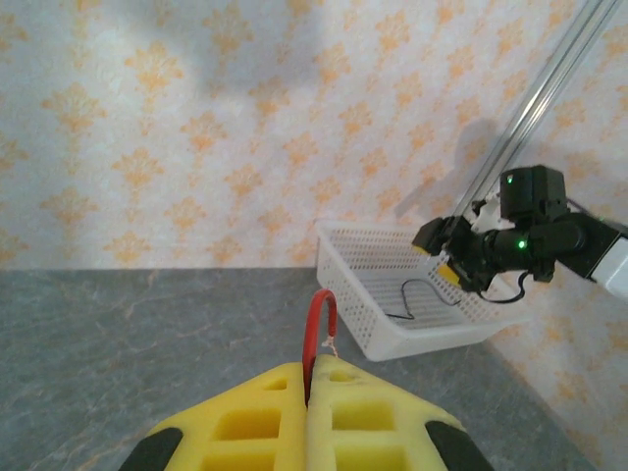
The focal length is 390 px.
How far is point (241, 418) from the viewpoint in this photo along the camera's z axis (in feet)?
0.238

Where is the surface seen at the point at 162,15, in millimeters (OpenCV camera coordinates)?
(-152, -229, 395)

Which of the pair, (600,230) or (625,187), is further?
(625,187)

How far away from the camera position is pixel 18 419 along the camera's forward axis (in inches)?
13.89

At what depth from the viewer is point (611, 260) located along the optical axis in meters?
0.367

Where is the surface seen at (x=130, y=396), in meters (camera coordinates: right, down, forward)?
(-0.190, 0.170, 0.406)

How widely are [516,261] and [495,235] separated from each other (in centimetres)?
4.9

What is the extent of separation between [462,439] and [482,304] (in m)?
0.738

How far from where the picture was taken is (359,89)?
1.795 feet

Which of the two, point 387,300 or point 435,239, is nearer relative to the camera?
point 435,239

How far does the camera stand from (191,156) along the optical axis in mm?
502

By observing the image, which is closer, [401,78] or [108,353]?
[108,353]

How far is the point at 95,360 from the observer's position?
0.424 metres

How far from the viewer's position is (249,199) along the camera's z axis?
1.910ft

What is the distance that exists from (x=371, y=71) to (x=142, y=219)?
37.7cm

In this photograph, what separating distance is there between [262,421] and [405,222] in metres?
0.733

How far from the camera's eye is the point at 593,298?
62.5cm

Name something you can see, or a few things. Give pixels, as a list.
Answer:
- red cable [315,316]
